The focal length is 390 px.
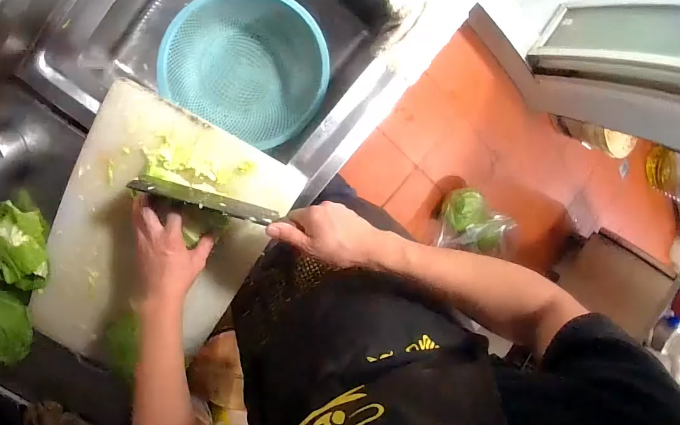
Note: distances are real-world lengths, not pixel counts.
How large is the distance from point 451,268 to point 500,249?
1.120 m

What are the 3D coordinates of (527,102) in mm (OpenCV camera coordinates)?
(780, -438, 1409)

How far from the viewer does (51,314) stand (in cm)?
51.4

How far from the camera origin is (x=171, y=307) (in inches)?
17.47

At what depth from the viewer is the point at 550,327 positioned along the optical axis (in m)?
0.350

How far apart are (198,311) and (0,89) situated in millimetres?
502

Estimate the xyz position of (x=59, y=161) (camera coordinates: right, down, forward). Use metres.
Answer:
(-0.438, -0.085, 0.493)

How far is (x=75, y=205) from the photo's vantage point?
494 mm

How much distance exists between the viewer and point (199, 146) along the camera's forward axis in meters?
0.535

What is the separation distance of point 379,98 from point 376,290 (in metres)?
0.311

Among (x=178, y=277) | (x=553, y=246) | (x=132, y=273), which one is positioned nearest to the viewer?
(x=178, y=277)

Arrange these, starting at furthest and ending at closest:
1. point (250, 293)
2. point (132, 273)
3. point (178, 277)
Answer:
point (250, 293) > point (132, 273) > point (178, 277)

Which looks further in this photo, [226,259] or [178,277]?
[226,259]

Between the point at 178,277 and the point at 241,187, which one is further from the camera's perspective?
the point at 241,187

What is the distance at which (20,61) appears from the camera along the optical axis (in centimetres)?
39.1

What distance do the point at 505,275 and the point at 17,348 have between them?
737 mm

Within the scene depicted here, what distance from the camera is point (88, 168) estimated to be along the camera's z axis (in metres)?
0.489

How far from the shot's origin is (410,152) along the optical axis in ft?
4.507

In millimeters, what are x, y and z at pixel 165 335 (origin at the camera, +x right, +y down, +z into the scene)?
(-211, 154, 428)

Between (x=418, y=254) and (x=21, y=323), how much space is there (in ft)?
2.041

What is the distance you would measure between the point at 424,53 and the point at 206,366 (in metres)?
0.992

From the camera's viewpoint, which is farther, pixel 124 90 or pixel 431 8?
pixel 431 8

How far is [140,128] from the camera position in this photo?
19.88 inches
